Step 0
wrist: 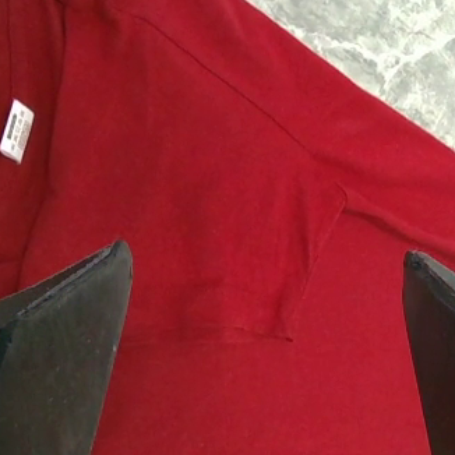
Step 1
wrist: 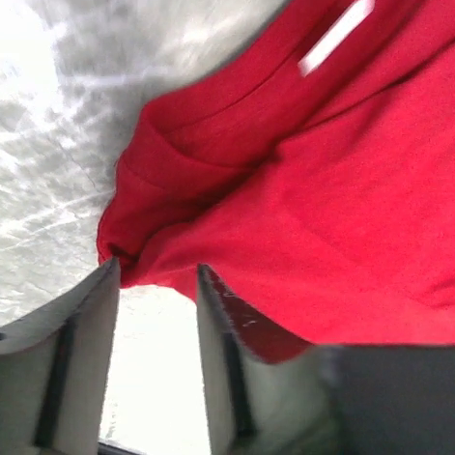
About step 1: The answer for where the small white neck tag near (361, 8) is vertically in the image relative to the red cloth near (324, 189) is up.
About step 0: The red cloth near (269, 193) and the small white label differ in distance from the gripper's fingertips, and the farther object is the red cloth.
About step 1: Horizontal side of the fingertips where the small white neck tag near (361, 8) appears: right
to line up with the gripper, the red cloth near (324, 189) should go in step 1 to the left.
